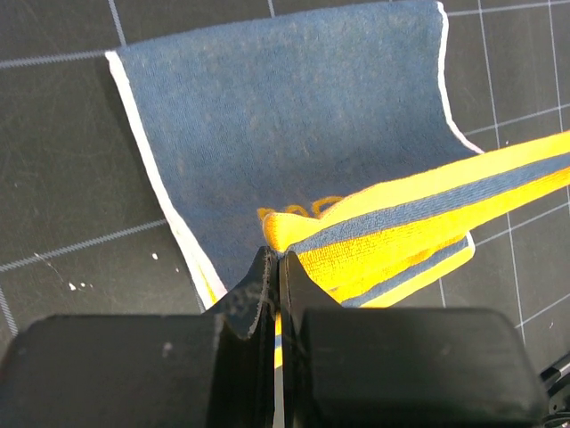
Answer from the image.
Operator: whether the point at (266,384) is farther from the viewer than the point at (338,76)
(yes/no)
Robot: no
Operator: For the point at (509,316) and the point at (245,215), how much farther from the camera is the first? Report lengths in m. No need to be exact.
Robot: 0.13 m
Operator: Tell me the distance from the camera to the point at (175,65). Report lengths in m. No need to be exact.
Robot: 0.22 m
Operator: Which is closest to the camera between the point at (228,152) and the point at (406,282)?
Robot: the point at (228,152)
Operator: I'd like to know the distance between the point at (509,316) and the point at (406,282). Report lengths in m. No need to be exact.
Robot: 0.16 m
